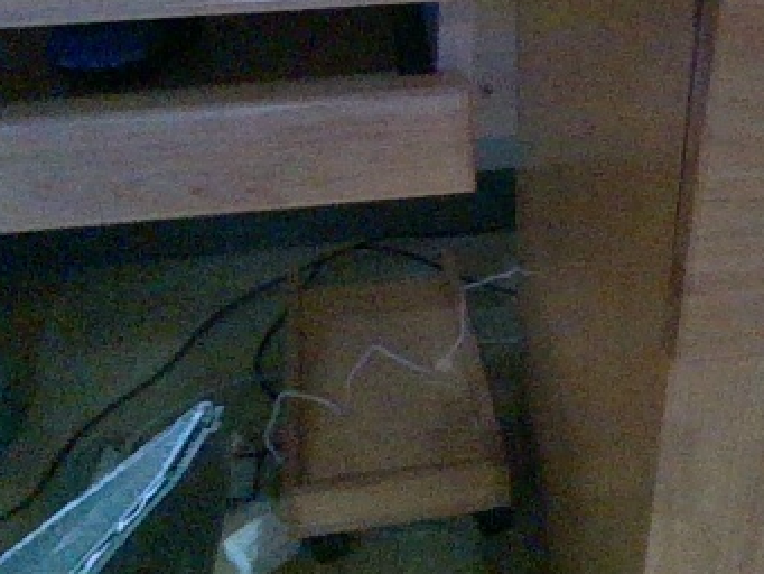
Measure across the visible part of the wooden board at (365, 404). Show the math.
True span: about 24.5 cm
Edges: (288, 415), (487, 388)
Span in pixels = sqrt((487 - 288)^2 + (415 - 388)^2) = 201 px
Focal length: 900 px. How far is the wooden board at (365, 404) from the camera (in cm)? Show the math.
Depth = focal length * true span / span in pixels = 900 * 24.5 / 201 = 109.7 cm
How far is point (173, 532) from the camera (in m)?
0.085
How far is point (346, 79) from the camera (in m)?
0.346
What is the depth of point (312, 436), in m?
1.050
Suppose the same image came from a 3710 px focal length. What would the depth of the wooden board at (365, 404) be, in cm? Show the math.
Depth = focal length * true span / span in pixels = 3710 * 24.5 / 201 = 452.2 cm
